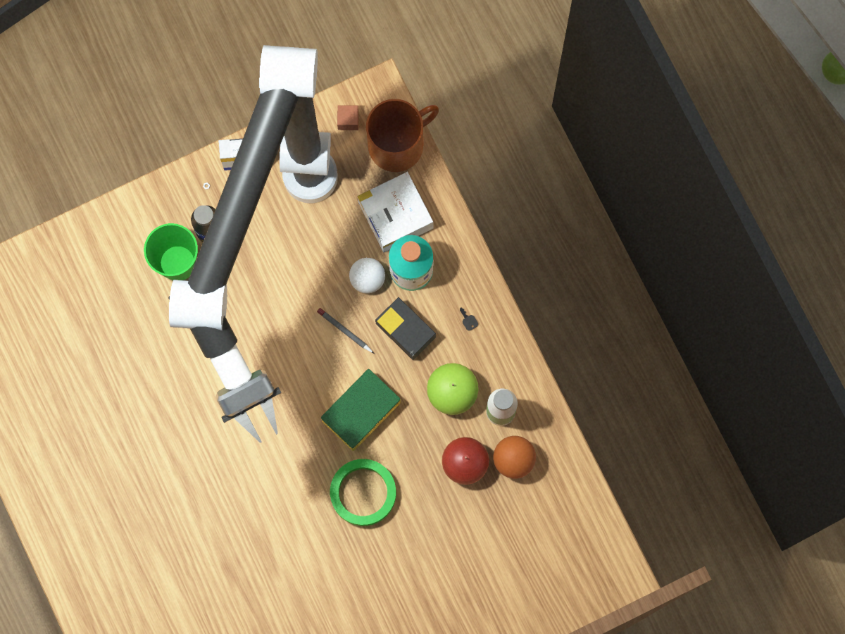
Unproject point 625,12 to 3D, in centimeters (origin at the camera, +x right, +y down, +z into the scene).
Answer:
(31.9, -47.7, 359.9)

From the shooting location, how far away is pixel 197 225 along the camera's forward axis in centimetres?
358.4

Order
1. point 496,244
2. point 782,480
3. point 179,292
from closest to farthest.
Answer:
1. point 179,292
2. point 782,480
3. point 496,244

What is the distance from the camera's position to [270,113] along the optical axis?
310.8cm

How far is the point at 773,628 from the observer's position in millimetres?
4414

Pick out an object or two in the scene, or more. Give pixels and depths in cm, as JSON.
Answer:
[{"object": "cup", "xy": [171, 251], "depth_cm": 366.6}]

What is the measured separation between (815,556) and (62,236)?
5.411 ft

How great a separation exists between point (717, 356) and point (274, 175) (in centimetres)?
95.5

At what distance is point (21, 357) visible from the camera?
3.640m

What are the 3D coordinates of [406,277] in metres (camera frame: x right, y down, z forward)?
(-0.025, -0.062, 3.558)

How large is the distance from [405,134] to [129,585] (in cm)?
84.1

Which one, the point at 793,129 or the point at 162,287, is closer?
the point at 162,287

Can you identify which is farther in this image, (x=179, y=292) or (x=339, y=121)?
(x=339, y=121)

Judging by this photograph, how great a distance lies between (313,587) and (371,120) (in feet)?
2.420

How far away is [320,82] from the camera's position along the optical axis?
15.140 feet

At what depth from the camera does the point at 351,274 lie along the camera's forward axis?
11.877 feet

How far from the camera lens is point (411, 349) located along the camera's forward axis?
3.599m

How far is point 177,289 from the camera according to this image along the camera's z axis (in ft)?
10.367
